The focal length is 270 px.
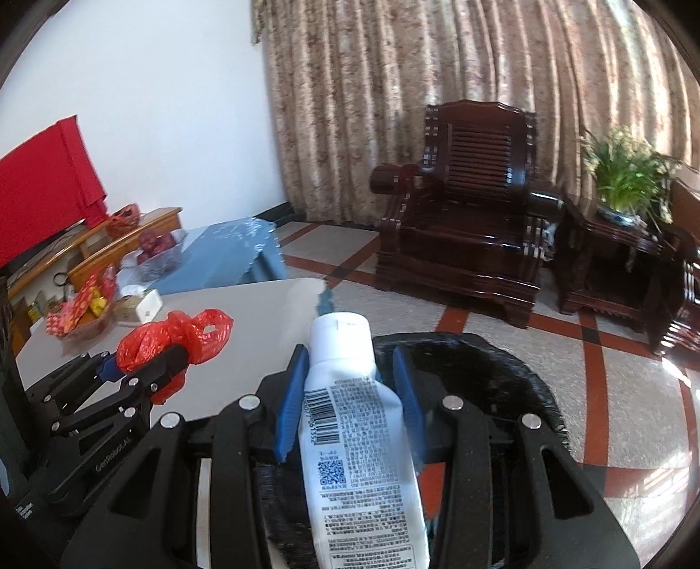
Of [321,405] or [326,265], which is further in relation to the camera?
[326,265]

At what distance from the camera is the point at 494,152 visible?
1.256 meters

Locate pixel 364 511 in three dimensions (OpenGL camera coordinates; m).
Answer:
(0.004, -0.071, -0.062)

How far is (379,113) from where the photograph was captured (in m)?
1.664

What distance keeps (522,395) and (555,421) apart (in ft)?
0.192

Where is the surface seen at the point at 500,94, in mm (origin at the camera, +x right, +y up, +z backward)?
(895, 1138, -1127)

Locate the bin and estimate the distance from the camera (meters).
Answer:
[504,364], 0.289 meters

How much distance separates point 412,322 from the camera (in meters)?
1.156

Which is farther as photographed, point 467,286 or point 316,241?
point 316,241

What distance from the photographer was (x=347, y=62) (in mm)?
1526

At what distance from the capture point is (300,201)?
249.8cm

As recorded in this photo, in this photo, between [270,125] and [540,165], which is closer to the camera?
[540,165]

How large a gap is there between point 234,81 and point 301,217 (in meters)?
1.510

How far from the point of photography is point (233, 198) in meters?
2.141

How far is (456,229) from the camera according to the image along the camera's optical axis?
111.1 cm

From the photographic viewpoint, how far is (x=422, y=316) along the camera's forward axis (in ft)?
3.873

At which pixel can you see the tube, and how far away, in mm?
(350, 417), 86 mm

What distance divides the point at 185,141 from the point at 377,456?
7.524 feet

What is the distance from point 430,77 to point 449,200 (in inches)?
34.23

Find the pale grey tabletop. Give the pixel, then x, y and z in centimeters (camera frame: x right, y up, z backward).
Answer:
(244, 315), at (-20.3, -6.0, -49.3)
